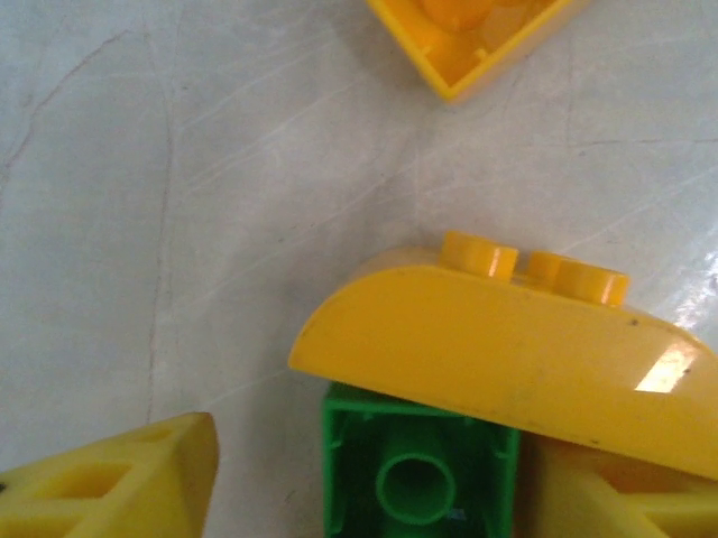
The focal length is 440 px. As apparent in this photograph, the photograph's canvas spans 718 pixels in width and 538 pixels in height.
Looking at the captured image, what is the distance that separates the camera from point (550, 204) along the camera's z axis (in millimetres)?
85

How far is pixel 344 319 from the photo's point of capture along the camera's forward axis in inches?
2.44

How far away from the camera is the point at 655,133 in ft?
0.265

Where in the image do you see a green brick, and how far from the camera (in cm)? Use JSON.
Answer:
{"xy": [421, 471], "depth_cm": 7.5}

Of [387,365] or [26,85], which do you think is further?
[26,85]

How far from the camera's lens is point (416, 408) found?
6.5 cm

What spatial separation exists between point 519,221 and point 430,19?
0.132 ft

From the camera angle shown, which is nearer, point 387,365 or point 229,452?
point 387,365

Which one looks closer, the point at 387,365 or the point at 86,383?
the point at 387,365

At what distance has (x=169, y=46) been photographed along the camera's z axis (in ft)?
0.294

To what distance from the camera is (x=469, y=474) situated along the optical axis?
7.6 centimetres

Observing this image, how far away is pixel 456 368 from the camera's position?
6.0 cm

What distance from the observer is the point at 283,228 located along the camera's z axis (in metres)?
0.092

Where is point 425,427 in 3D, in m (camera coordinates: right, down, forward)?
(0.012, 0.026, 0.073)

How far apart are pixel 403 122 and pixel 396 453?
6.0cm

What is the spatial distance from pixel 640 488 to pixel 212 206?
0.304ft

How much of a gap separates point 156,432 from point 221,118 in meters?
0.063

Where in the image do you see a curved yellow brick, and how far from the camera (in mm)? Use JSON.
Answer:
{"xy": [505, 348], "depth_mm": 58}

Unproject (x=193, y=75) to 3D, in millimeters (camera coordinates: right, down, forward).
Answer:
(-33, -40, 90)
